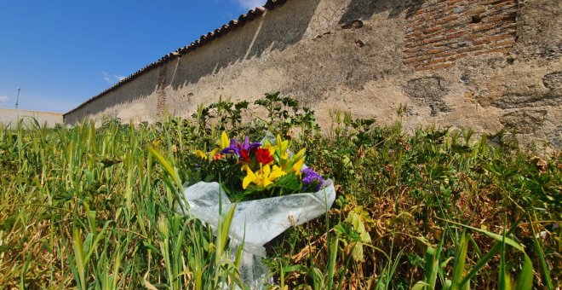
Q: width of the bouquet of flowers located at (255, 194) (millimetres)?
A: Approx. 416 mm
